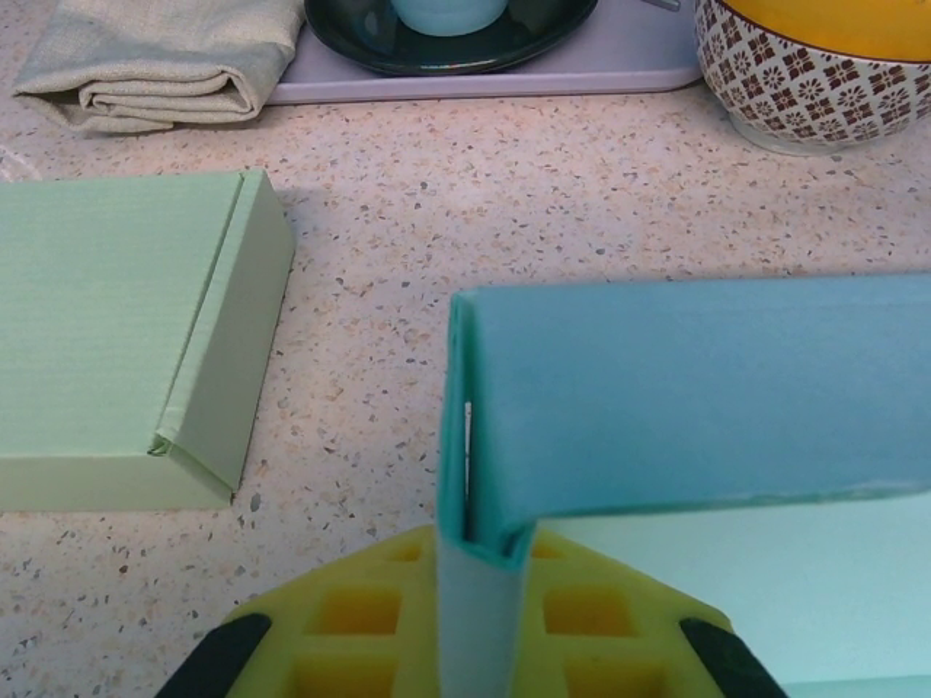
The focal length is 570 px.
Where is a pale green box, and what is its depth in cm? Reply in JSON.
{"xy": [143, 282], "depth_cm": 16.9}
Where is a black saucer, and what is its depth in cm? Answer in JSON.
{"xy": [364, 29], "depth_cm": 27.7}
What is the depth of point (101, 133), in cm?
27.7
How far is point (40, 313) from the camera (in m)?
0.166
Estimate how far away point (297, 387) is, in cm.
19.3
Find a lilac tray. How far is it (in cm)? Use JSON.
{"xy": [634, 44], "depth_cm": 27.4}
